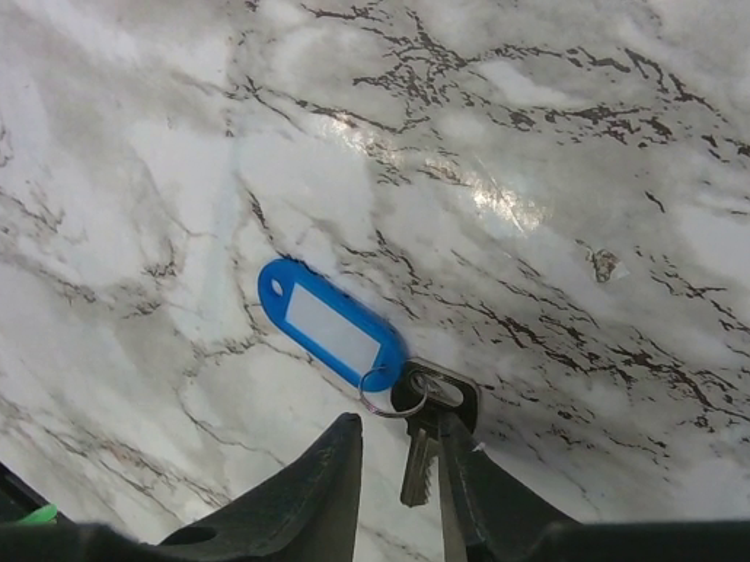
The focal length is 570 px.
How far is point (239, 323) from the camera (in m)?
0.177
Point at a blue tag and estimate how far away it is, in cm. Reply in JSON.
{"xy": [322, 318], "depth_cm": 15.7}
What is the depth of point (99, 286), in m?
0.204
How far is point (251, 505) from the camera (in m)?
0.087
